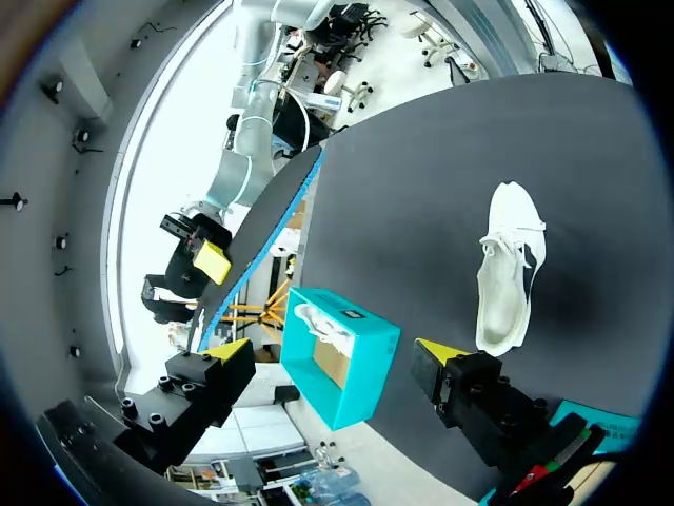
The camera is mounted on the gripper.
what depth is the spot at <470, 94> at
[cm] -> Roughly 36.4 centimeters from the viewpoint.
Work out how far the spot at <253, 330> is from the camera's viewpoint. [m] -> Close to 3.130 meters.
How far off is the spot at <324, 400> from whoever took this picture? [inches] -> 22.6 inches.
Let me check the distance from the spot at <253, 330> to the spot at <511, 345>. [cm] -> Somewhere around 340.9 centimeters.
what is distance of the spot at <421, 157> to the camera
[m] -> 0.501 meters or so.
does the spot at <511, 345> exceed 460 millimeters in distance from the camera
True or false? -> false
